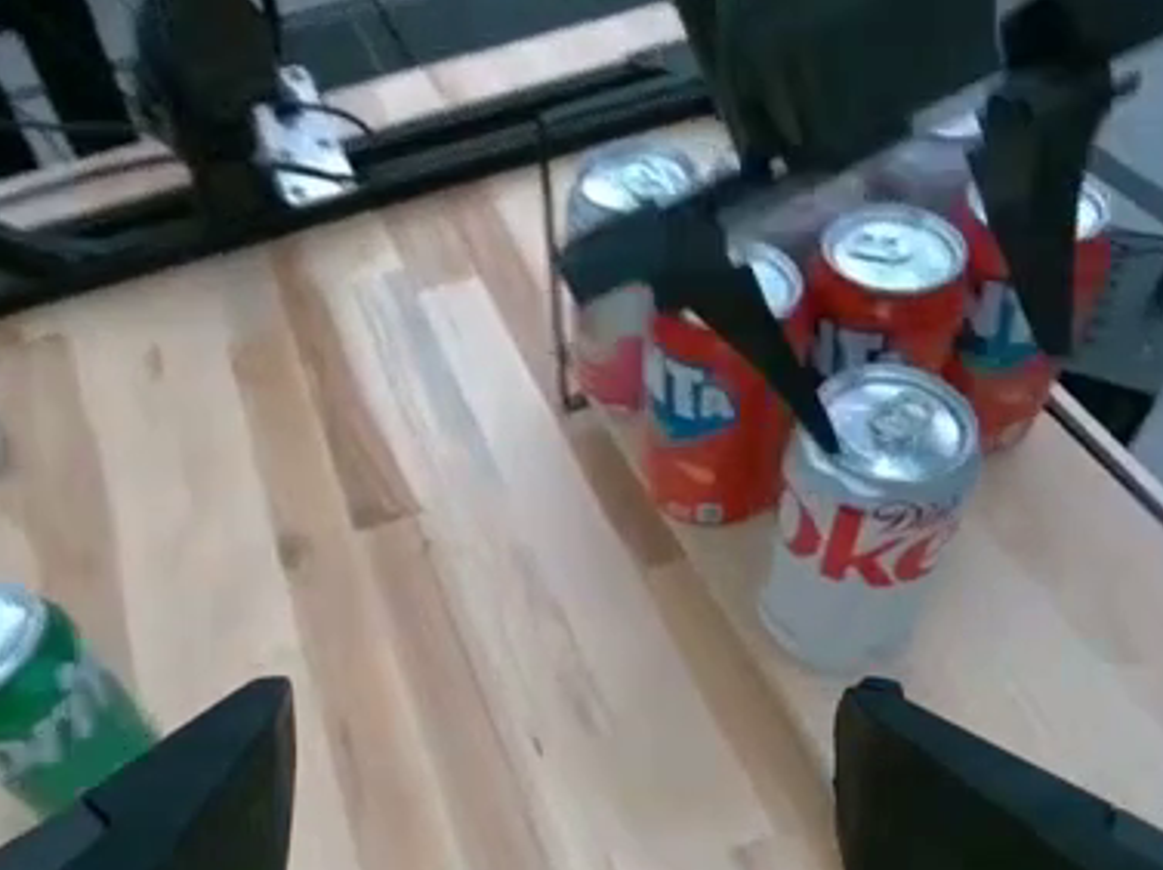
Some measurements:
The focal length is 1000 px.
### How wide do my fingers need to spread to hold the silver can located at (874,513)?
Approximately 6.3 cm

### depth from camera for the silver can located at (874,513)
Approximately 34.7 cm

